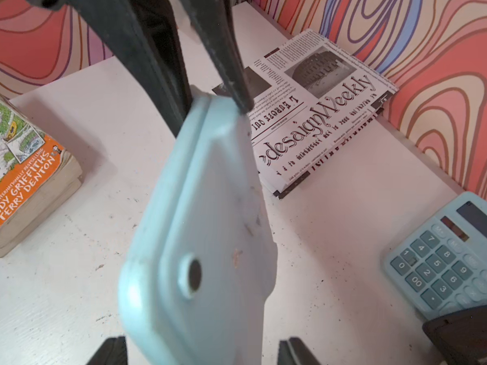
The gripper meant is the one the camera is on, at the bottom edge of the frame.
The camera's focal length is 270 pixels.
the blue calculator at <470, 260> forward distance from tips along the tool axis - 20.2 centimetres
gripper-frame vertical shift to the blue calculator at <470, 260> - Down by 12.1 centimetres
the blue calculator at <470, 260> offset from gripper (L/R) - Right by 31.2 centimetres
